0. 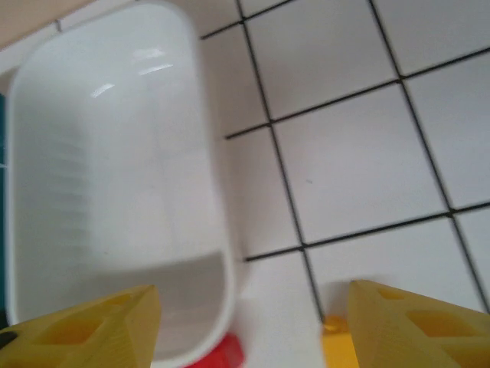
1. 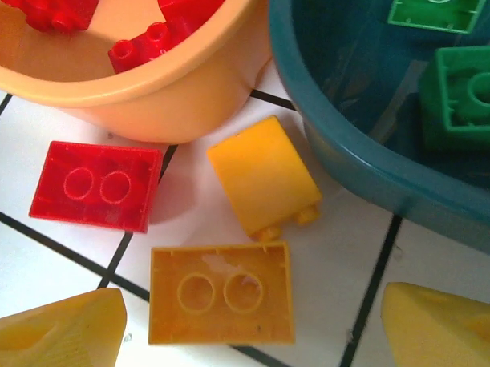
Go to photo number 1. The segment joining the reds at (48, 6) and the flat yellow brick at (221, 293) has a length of 15 centimetres.
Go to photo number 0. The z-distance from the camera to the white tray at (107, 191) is 27 centimetres.
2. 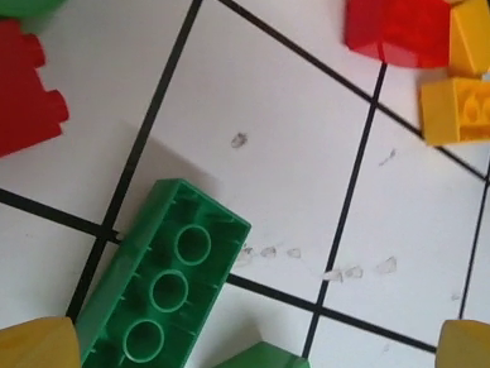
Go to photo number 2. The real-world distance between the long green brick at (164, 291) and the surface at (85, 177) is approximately 5 centimetres.
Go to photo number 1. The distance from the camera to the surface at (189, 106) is 10 centimetres.
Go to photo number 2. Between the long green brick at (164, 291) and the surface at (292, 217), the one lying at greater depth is the surface at (292, 217).
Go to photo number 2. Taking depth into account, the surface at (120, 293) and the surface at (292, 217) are 9 centimetres apart.
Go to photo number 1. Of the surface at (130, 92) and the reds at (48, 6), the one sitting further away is the reds at (48, 6).
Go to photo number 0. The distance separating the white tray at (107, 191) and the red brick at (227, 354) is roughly 17 centimetres.
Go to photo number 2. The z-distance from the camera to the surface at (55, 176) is 16 centimetres.
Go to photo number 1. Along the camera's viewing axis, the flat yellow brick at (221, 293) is 11 centimetres out.
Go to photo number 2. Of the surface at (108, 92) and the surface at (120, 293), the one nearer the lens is the surface at (120, 293).
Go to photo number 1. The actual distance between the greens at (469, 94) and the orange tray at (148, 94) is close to 10 centimetres.
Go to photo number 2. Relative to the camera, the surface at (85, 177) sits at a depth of 16 centimetres.
